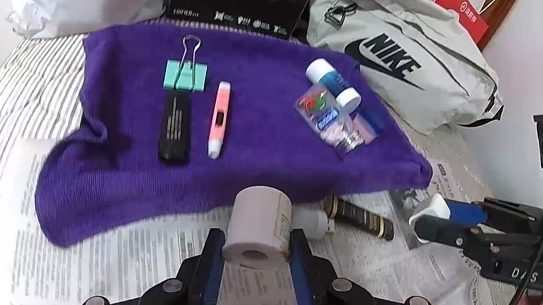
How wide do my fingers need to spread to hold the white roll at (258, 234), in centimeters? Just about 2.6 cm.
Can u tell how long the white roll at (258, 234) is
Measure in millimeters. It comes to about 37 mm.
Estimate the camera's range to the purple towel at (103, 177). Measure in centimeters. 13.1 cm or so.
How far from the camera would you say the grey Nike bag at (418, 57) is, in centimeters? The depth is 32.0 cm.
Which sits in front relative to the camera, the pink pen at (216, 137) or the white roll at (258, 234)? The white roll is the nearer one.
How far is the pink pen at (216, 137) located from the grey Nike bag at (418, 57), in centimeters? It comes to 34.4 cm.
